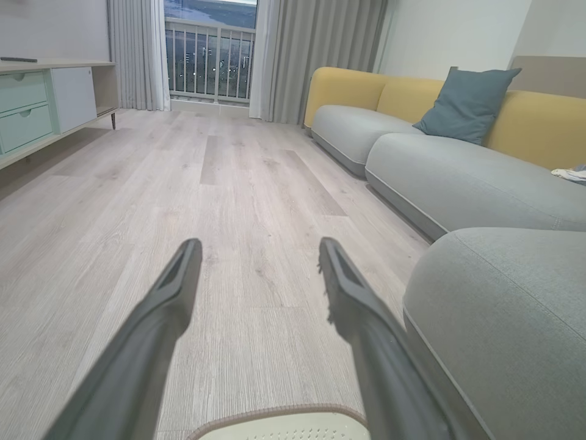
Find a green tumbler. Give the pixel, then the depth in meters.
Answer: This photo doesn't show any green tumbler.
What distance is the blue pillow from the camera at?
Answer: Around 1.76 m.
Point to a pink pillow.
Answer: I don't see any pink pillow in this image.
